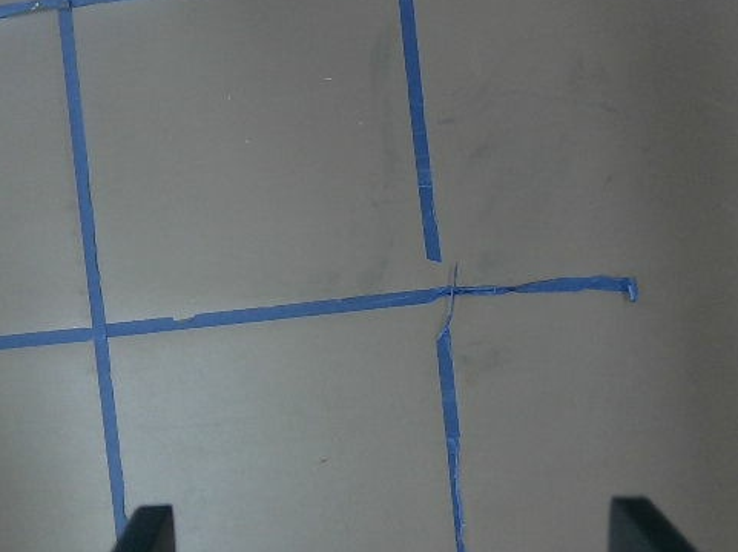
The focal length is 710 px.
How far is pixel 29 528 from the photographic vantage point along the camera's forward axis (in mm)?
515

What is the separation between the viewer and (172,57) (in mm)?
496

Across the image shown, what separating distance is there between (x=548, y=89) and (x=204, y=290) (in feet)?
0.912

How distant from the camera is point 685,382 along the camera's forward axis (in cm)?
50.4

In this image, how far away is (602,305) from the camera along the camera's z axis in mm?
502

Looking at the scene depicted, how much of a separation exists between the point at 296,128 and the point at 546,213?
0.604 feet

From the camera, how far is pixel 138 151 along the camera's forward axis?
19.68 inches

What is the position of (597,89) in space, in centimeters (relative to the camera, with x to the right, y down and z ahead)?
(15.6, -12.8, 49.4)

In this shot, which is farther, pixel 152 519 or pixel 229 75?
pixel 229 75

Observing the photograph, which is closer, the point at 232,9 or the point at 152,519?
the point at 152,519

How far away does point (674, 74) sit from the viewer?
0.493m

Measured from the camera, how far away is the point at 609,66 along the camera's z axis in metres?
0.493

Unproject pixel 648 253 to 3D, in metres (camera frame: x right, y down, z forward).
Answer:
(0.191, -0.015, 0.499)

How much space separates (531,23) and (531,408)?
0.267 metres

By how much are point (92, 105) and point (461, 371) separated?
323 mm

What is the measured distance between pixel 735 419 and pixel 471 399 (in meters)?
0.181

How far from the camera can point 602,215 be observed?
19.63 inches

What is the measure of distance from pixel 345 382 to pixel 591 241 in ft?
0.646

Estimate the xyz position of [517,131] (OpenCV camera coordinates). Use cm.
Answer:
(10.3, -10.0, 49.6)

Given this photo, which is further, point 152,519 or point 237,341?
point 237,341

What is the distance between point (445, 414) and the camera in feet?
1.664
